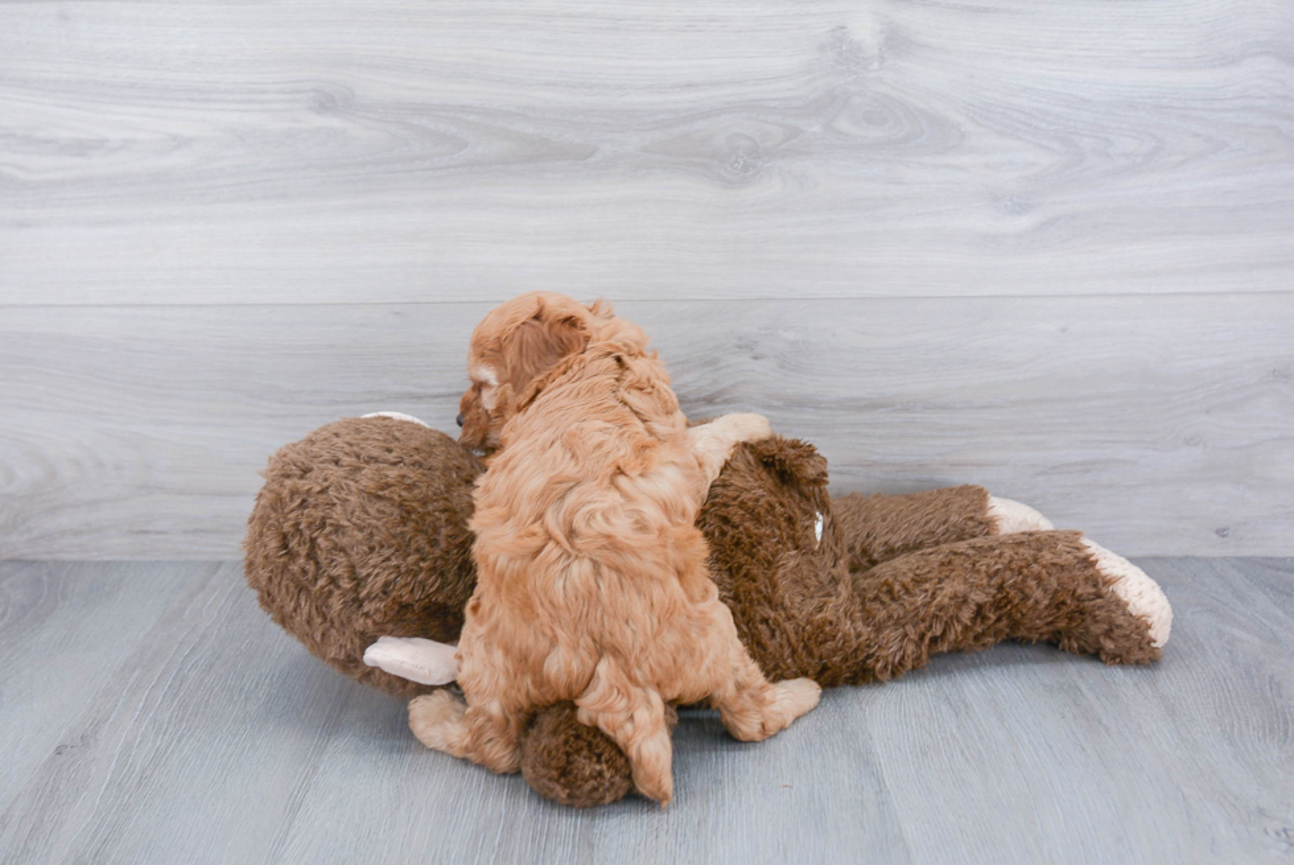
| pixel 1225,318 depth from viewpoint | 84 centimeters |
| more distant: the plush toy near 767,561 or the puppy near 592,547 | The plush toy |
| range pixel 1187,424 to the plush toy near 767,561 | 35 centimeters |
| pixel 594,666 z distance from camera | 63 centimeters |
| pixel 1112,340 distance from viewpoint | 85 centimeters |
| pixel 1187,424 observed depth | 87 centimeters |
